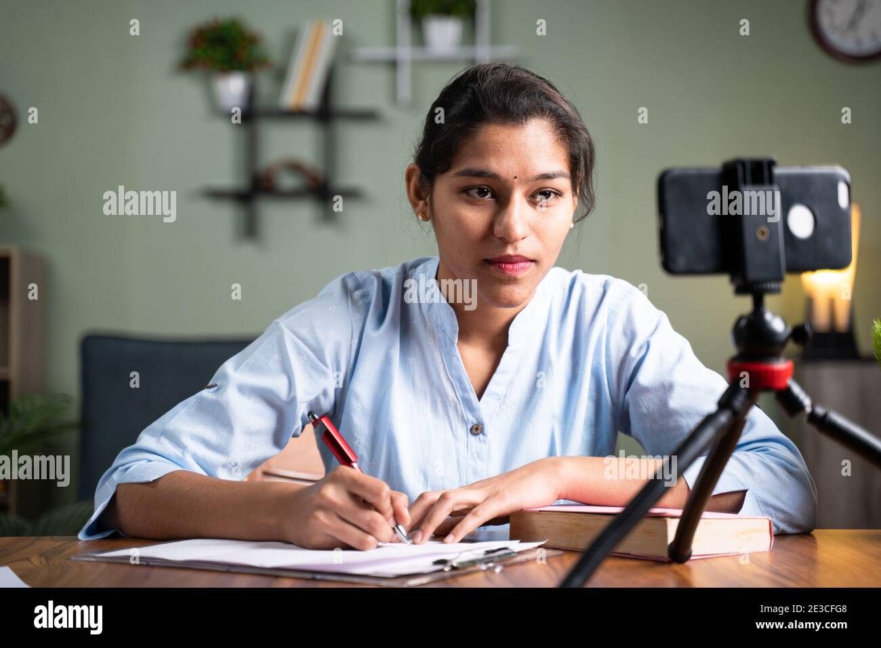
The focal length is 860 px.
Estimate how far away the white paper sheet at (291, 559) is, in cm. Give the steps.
Edges: (99, 553), (506, 559)
Real size across the view ~ 36.6 cm
Size in the image = sqrt((506 - 99)**2 + (559 - 553)**2) = 407 px
Depth = focal length * real size / size in the image = 860 * 36.6 / 407 = 77.3 cm
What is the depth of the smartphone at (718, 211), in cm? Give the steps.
Edges: (659, 222), (849, 219)
Real size across the view ~ 13.6 cm
Size in the image = sqrt((849 - 659)**2 + (222 - 219)**2) = 190 px
Depth = focal length * real size / size in the image = 860 * 13.6 / 190 = 61.6 cm
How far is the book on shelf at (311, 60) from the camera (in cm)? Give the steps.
Edges: (323, 20), (295, 111)
Real size across the view ~ 32.9 cm
Size in the image = sqrt((323 - 295)**2 + (111 - 20)**2) = 95 px
Depth = focal length * real size / size in the image = 860 * 32.9 / 95 = 297.8 cm
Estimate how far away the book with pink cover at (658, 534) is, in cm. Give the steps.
Edges: (508, 528), (772, 540)
Real size across the view ~ 26.0 cm
Size in the image = sqrt((772 - 508)**2 + (540 - 528)**2) = 264 px
Depth = focal length * real size / size in the image = 860 * 26.0 / 264 = 84.7 cm
